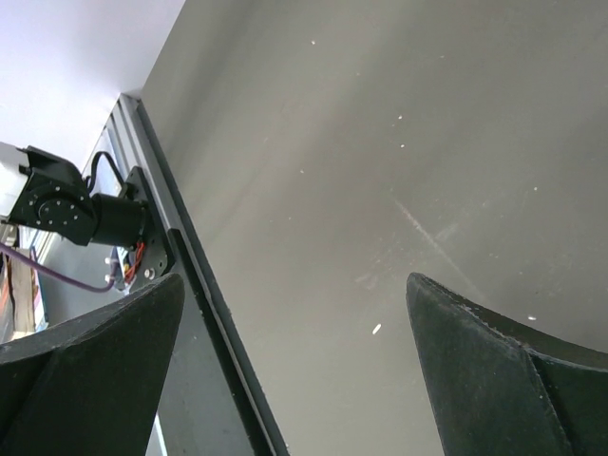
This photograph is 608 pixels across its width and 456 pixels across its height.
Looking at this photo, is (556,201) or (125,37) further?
(125,37)

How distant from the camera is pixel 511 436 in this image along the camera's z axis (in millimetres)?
77

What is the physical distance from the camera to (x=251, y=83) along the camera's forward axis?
0.389 metres

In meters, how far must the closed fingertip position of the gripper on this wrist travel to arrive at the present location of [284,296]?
0.159

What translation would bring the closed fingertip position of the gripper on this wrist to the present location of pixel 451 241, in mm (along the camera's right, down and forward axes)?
(91, -14, 69)

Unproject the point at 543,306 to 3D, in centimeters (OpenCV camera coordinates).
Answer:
(11.8, 3.7, 18.1)

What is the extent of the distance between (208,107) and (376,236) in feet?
0.955

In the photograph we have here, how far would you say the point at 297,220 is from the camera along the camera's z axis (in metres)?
0.308

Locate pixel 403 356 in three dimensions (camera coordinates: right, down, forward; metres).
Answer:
(0.061, 0.077, 0.227)

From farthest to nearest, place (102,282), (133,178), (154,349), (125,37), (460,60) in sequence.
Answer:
(125,37)
(102,282)
(133,178)
(460,60)
(154,349)

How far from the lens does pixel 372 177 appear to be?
26.4 cm

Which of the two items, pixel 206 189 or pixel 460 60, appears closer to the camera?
pixel 460 60

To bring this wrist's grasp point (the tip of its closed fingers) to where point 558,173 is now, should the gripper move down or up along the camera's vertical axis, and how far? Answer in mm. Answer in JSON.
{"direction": "up", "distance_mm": 49}

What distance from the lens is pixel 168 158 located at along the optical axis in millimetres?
492

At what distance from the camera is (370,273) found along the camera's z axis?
253 millimetres

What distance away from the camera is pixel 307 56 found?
334mm

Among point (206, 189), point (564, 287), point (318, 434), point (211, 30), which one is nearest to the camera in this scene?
point (564, 287)

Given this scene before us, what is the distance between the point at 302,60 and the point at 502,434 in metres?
0.329

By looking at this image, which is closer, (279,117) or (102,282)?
(279,117)

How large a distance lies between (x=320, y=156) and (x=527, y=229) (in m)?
0.162

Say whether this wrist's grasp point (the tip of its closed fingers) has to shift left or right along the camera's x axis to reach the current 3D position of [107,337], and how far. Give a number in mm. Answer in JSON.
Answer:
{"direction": "left", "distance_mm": 44}

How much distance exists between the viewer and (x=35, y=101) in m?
0.615

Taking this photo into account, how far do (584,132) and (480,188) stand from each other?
0.178 feet

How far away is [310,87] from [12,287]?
702 millimetres

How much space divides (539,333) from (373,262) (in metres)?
0.164

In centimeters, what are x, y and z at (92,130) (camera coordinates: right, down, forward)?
(-39.5, -18.8, 69.1)

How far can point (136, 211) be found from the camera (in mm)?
467
